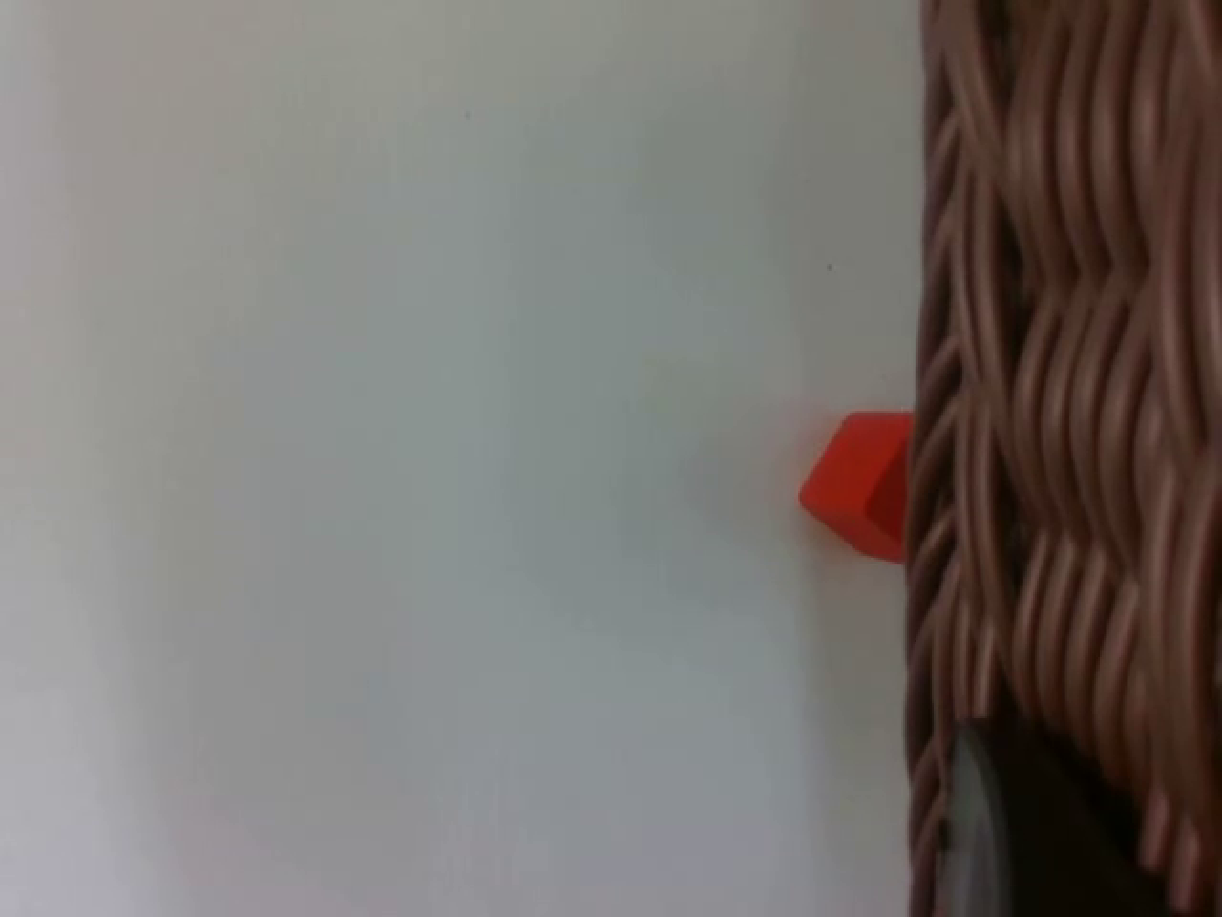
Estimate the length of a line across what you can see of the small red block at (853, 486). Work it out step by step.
Physical span ≈ 3.6 cm
Endpoints: (850, 546), (858, 412)
Span in the image = √((858 - 850)² + (546 - 412)²) = 134 px
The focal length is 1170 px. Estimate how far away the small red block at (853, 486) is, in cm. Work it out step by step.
Depth = focal length · physical span / span in the image = 1170 · 3.6 / 134 = 31.4 cm
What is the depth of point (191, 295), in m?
0.257
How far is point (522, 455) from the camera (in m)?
0.288
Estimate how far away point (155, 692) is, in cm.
25.7
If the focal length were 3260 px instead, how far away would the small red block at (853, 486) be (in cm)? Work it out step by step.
Depth = focal length · physical span / span in the image = 3260 · 3.6 / 134 = 87.6 cm
